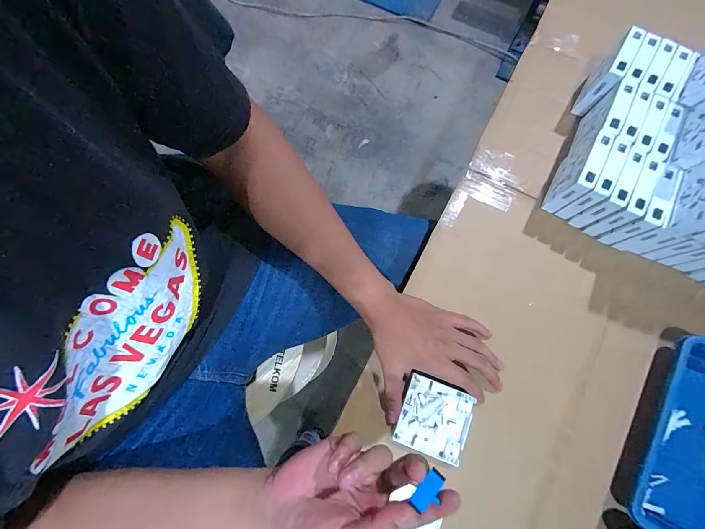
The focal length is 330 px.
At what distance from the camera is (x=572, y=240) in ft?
1.566

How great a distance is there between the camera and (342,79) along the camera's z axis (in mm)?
1424

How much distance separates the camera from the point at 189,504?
293mm

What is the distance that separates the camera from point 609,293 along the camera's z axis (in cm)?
45.7

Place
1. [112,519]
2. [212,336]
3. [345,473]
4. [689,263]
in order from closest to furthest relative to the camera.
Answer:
[345,473] < [112,519] < [212,336] < [689,263]

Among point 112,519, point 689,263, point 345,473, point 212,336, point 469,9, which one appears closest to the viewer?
point 345,473

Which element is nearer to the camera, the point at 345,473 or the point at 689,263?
the point at 345,473

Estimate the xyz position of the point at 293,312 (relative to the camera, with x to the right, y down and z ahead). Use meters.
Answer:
(-0.078, 0.063, 0.435)

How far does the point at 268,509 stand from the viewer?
0.935ft

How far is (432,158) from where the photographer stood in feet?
4.424

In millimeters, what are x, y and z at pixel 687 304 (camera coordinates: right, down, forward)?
(459, 54, 448)

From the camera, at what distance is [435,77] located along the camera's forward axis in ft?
4.656

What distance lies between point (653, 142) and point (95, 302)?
63.1 centimetres

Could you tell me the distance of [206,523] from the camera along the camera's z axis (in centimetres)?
28.3

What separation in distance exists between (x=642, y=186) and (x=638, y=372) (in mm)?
236

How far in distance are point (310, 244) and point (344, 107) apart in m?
1.199

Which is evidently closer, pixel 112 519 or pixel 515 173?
pixel 112 519

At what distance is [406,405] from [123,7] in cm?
48.2

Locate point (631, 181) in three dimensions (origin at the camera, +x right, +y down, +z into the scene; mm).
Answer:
(349, -104, 409)

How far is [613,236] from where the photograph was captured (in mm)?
453

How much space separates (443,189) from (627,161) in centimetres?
89.2

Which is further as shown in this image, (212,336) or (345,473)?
(212,336)

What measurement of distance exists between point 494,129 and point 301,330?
44.1 cm
